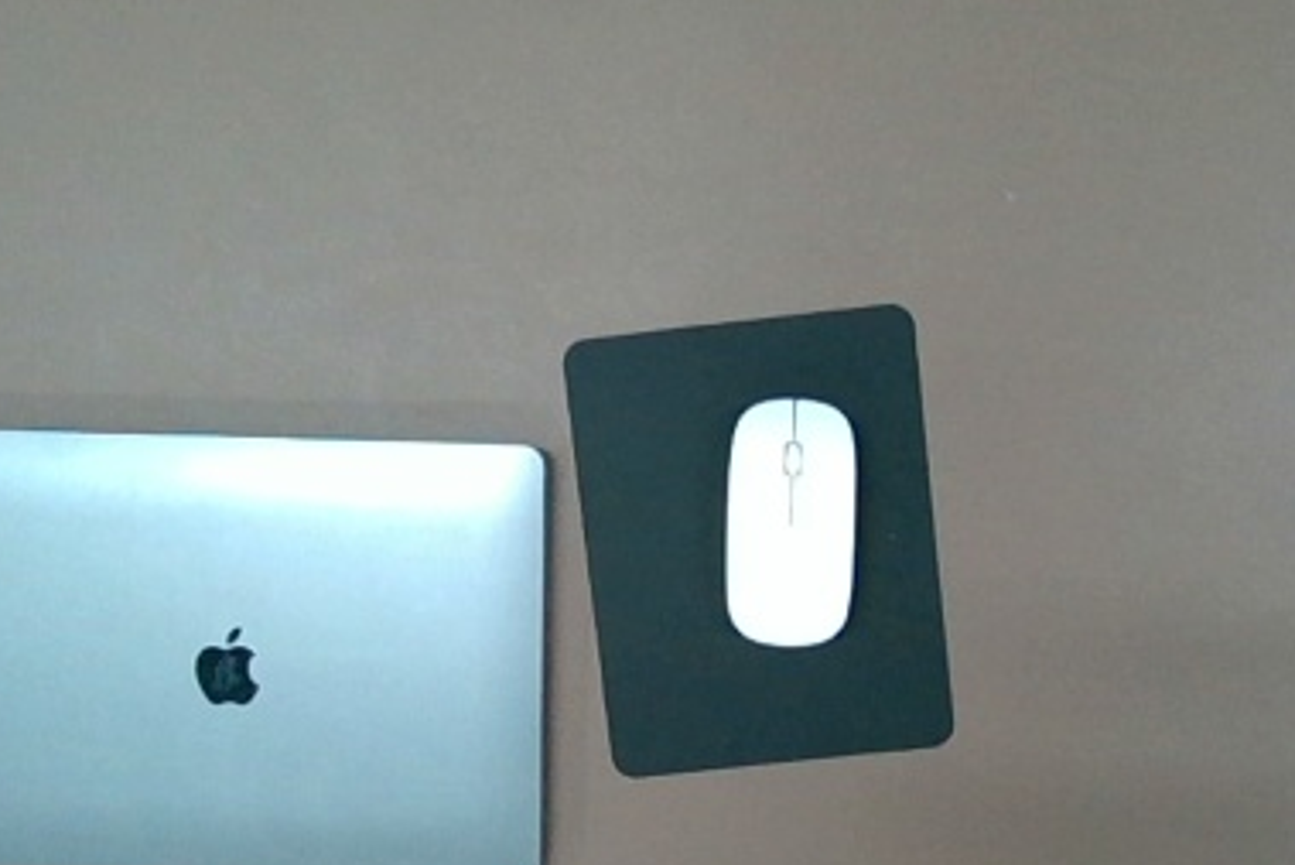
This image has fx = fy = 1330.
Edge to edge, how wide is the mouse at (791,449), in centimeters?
I'd estimate 5.9 cm.
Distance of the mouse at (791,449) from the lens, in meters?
Somewhere near 0.602 m.
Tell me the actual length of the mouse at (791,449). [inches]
I'd put the mouse at (791,449) at 4.5 in.
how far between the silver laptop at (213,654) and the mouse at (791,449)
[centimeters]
That's roughly 29.1 cm.
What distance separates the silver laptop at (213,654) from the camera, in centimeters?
62.7 cm, roughly.
